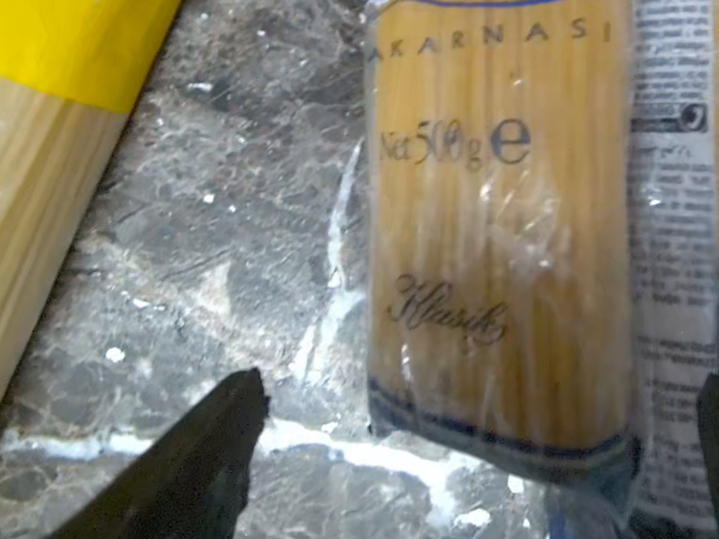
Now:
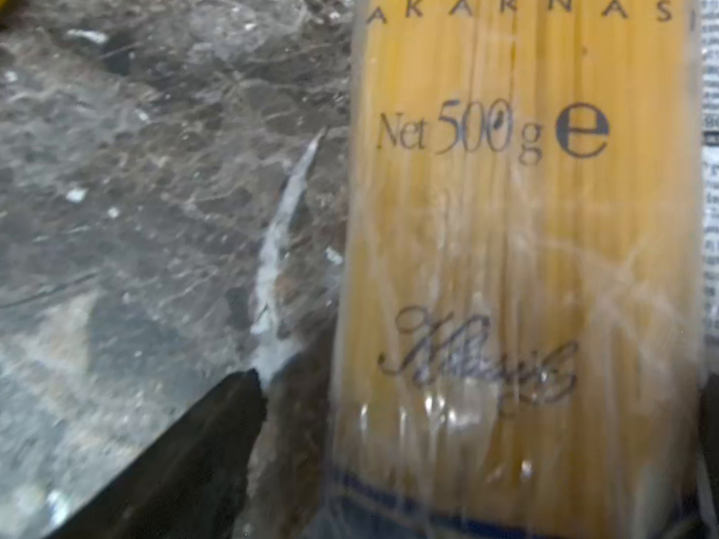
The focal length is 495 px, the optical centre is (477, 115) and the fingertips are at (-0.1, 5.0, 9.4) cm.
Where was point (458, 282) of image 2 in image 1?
[431, 258]
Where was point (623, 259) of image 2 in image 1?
[540, 241]
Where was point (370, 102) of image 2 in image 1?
[375, 124]
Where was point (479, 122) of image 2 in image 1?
[442, 138]
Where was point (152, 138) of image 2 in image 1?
[249, 155]
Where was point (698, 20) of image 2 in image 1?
[622, 26]
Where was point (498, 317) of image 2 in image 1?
[457, 283]
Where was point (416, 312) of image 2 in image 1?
[406, 279]
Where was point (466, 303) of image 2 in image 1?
[437, 273]
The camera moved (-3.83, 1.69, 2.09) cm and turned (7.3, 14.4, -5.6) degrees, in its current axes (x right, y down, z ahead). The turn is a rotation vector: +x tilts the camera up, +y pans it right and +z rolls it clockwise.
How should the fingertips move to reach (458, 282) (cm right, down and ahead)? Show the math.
Match in image 1: (431, 258)
Lens distortion: small
With the camera's turn undone = (431, 258) rotated by (-7.3, -14.4, 5.6) degrees = (275, 329)
Parallax in x = 275 - 458 = -183 px
Pixels from centre = 275 - 477 = -202 px
Depth = (focal length * move right - pixels from centre * move ahead) / parallax = (495 * (-3.83) - (-202) * 2.09) / (-183) = (-1895.85 - (-422.18)) / (-183) = -1473.67 / (-183) = 8.1 cm
Right of the camera ≈ -0.3 cm
Down from the camera ≈ 2.5 cm
From the fingertips = (right, down, depth) - fingertips = (-0.3, 2.5, 8.1) - (-0.1, 5.0, 9.4) = (-0.2, -2.5, -1.3) cm
Between the fingers? no
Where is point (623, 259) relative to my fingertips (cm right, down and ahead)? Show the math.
Match in image 1: (540, 241)
Lens distortion: small
With the camera's turn undone = (540, 241) rotated by (-7.3, -14.4, 5.6) degrees = (399, 311)
Parallax in x = 399 - 623 = -224 px
Pixels from centre = 399 - 477 = -78 px
Depth = (focal length * move right - pixels from centre * move ahead) / parallax = (495 * (-3.83) - (-78) * 2.09) / (-224) = (-1895.85 - (-163.02)) / (-224) = -1732.83 / (-224) = 7.7 cm
Right of the camera ≈ 2.3 cm
Down from the camera ≈ 2.1 cm
From the fingertips = (right, down, depth) - fingertips = (2.3, 2.1, 7.7) - (-0.1, 5.0, 9.4) = (2.4, -2.9, -1.7) cm
Between the fingers? no
